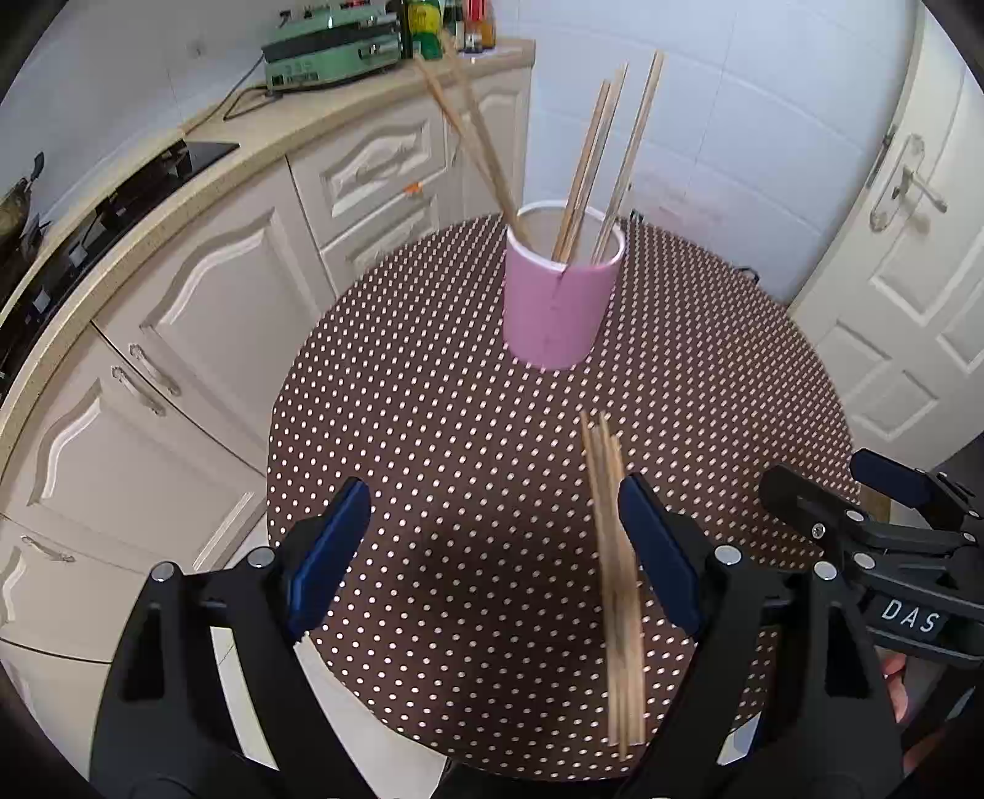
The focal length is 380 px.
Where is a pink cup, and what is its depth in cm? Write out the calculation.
Pixel: (555, 309)
Edge pixels: (505, 274), (610, 298)
Apparent size = √((610 - 505)² + (298 - 274)²) = 108 px
Real size ≈ 7.3 cm
Distance from the camera = focal length · real size / apparent size = 380 · 7.3 / 108 = 25.7 cm
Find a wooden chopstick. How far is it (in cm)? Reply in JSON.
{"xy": [609, 223], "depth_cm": 24.1}
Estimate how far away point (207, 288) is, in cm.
45.8
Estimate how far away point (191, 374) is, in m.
0.494
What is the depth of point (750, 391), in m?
0.297
